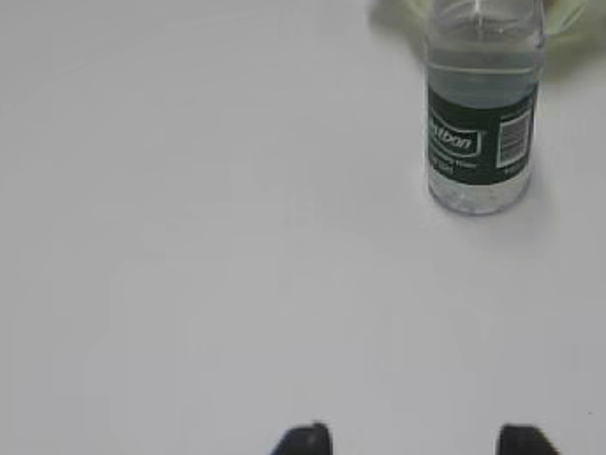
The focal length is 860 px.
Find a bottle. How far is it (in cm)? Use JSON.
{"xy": [487, 14], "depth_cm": 40.3}
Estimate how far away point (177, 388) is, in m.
0.412
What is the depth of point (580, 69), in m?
0.572
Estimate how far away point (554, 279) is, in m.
0.452
